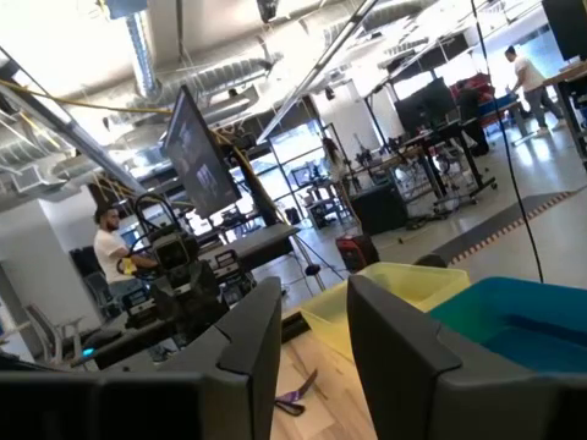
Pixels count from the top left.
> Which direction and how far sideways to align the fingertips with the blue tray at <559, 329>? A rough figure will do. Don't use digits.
Two hundred eighty-six millimetres to the right
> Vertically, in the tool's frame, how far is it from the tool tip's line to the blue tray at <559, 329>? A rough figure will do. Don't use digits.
One hundred ninety-nine millimetres down
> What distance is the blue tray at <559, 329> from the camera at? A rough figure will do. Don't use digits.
Four hundred nineteen millimetres
